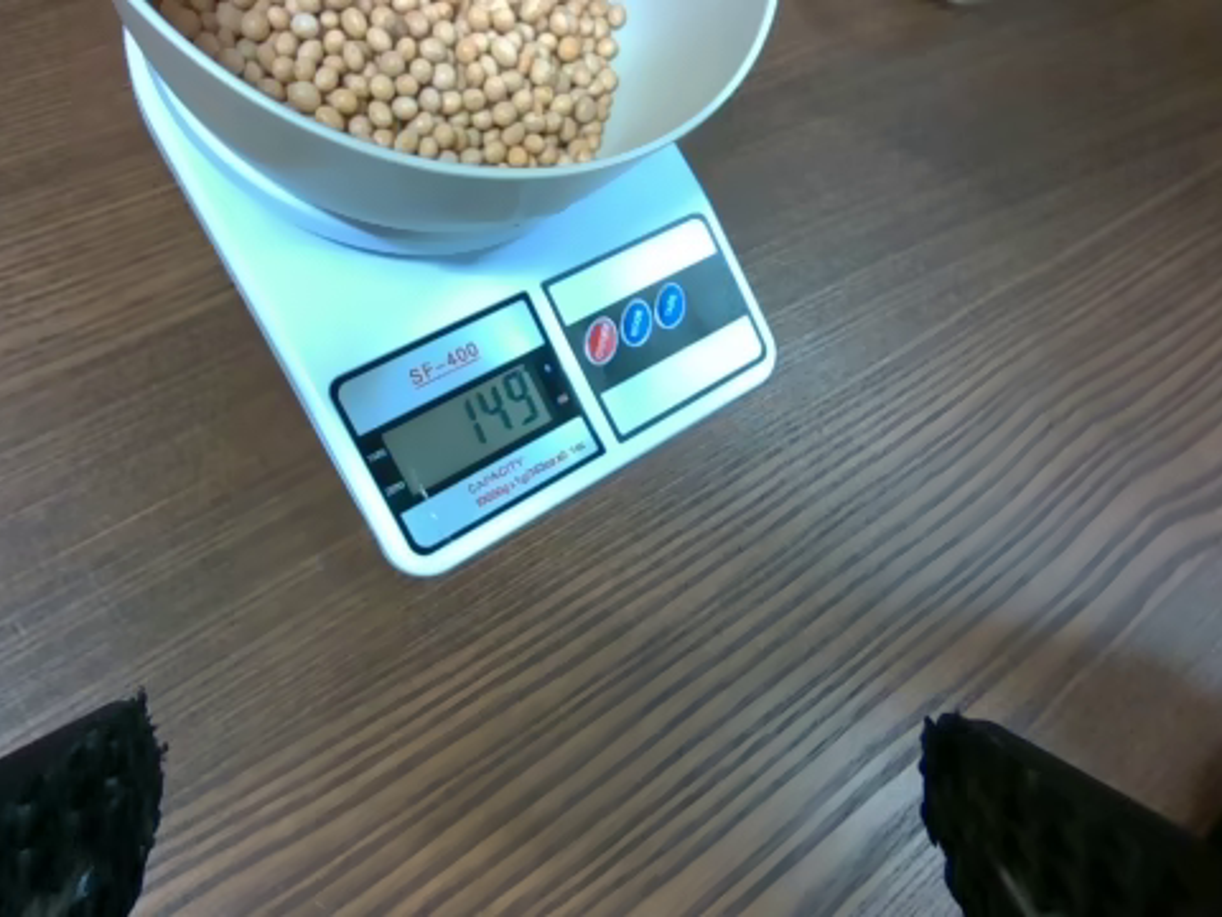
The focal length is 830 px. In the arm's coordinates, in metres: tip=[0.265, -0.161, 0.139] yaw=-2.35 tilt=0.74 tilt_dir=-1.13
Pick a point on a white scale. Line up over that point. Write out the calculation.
White scale: pixel (500, 368)
Spot straight below the gripper: (398, 692)
Offset right in the picture: about 0.023 m
Offset up in the picture: about 0.095 m
Picture right, in the arm's axes = (cos(yaw), sin(yaw)) = (cos(-2.35), sin(-2.35)) = (-0.703, -0.711)
Picture up, in the arm's axes = (-sin(yaw), cos(yaw)) = (0.711, -0.703)
Move = offset right * picture right + offset up * picture up = 0.023 * (-0.703, -0.711) + 0.095 * (0.711, -0.703) = (0.051, -0.083) m
Target = tip + move = (0.265, -0.161) + (0.051, -0.083) = (0.316, -0.244) m
Length of the move = sqrt(0.051^2 + (-0.083)^2) = 0.097 m
Already lined up (within 0.02 m)? 0.097 >= 0.02, so no
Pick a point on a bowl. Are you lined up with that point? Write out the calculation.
Bowl: pixel (693, 39)
Spot straight below the gripper: (398, 692)
Offset right in the picture: about 0.060 m
Offset up in the picture: about 0.175 m
Picture right, in the arm's axes = (cos(yaw), sin(yaw)) = (cos(-2.35), sin(-2.35)) = (-0.703, -0.711)
Picture up, in the arm's axes = (-sin(yaw), cos(yaw)) = (0.711, -0.703)
Move = offset right * picture right + offset up * picture up = 0.060 * (-0.703, -0.711) + 0.175 * (0.711, -0.703) = (0.082, -0.166) m
Target = tip + move = (0.265, -0.161) + (0.082, -0.166) = (0.347, -0.327) m
Length of the move = sqrt(0.082^2 + (-0.166)^2) = 0.185 m
Lined up (within 0.02 m)? 0.185 >= 0.02, so no
